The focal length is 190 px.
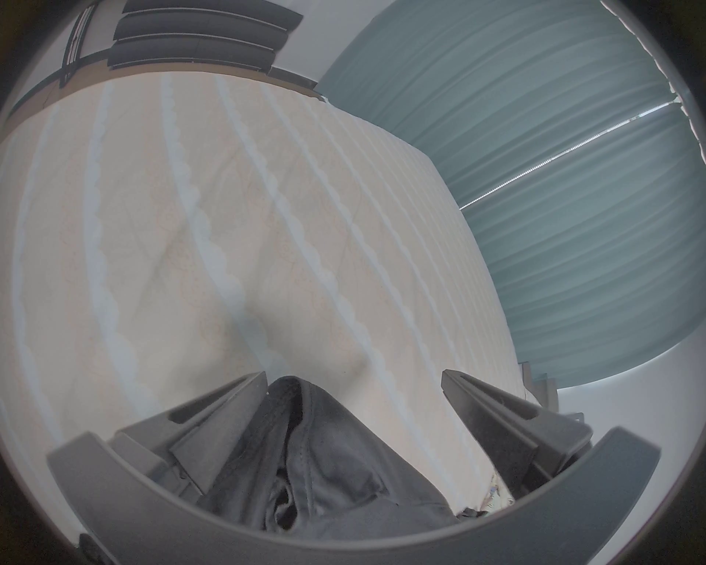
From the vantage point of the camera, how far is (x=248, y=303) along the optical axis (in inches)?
4.62

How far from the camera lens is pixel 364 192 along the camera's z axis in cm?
26.1

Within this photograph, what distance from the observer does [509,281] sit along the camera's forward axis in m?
1.058

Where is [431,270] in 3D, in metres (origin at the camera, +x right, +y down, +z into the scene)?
(0.138, -0.021, 0.319)

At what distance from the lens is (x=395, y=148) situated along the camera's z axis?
0.485m

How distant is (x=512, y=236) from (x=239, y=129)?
4.526 ft

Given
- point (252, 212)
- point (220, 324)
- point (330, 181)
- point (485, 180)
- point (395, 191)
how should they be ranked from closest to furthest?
point (220, 324) < point (252, 212) < point (330, 181) < point (395, 191) < point (485, 180)

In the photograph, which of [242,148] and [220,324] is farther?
[242,148]

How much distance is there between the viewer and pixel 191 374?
0.081 metres

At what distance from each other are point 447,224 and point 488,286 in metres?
0.371

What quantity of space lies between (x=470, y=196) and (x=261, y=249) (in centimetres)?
131.6

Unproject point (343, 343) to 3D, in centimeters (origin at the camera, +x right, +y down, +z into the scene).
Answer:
(-0.8, 5.1, 15.6)

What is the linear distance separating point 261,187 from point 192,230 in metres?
0.074

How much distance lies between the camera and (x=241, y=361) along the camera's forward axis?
0.103 m

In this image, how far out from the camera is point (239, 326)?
0.109 metres

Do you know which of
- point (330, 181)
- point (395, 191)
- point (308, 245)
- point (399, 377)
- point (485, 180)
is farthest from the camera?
point (485, 180)

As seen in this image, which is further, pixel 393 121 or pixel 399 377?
pixel 393 121

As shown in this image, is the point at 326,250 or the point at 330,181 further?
the point at 330,181

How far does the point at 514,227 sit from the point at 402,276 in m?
1.195

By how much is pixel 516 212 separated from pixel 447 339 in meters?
1.151

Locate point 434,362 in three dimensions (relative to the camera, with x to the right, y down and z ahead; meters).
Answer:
(0.114, 0.110, 0.240)

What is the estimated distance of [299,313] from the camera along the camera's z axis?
14.0 centimetres

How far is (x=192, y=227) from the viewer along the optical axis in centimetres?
10.5
